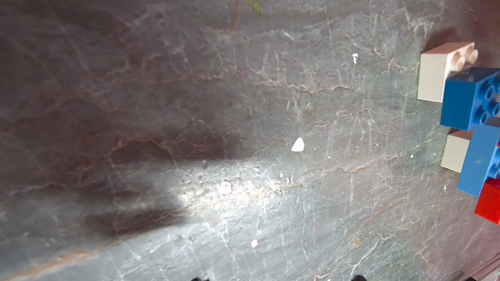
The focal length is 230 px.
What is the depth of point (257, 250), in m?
0.15
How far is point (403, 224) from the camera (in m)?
0.24
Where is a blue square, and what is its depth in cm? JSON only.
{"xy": [474, 87], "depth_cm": 14.8}
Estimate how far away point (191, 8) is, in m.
0.09
